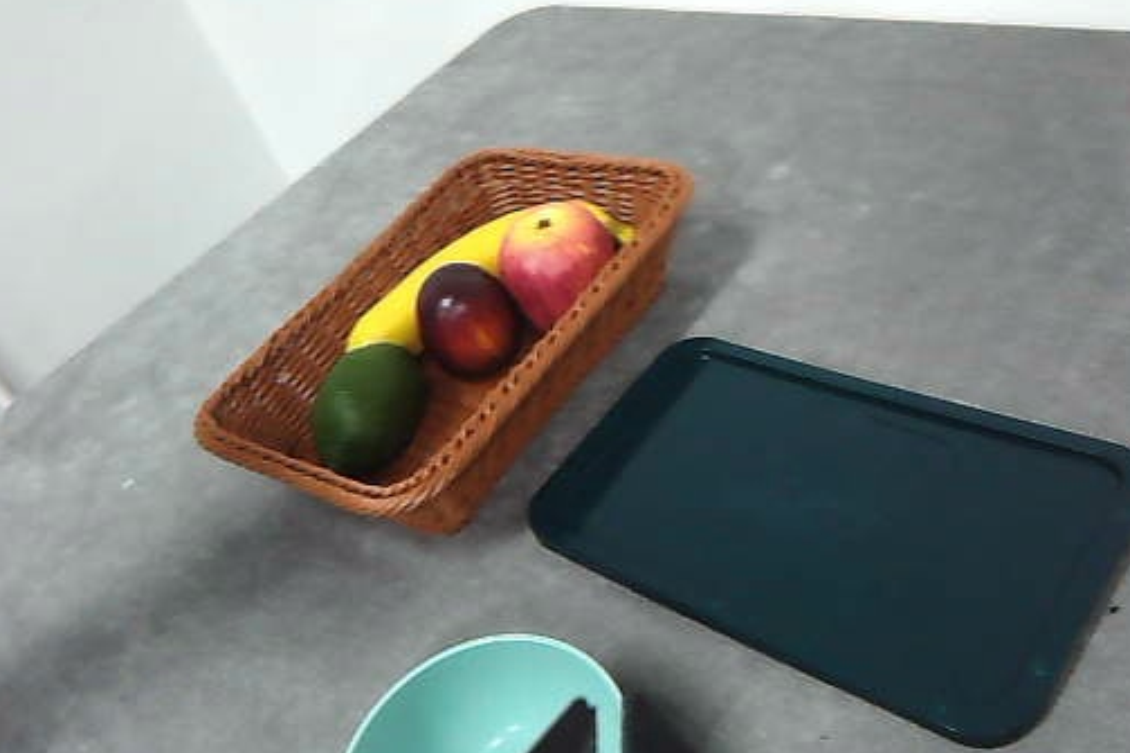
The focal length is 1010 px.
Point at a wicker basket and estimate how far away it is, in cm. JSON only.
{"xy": [254, 421], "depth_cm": 60.8}
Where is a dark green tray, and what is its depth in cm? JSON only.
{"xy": [913, 547], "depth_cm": 46.2}
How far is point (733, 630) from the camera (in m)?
0.456
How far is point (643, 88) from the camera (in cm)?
85.3
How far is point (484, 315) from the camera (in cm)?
58.1
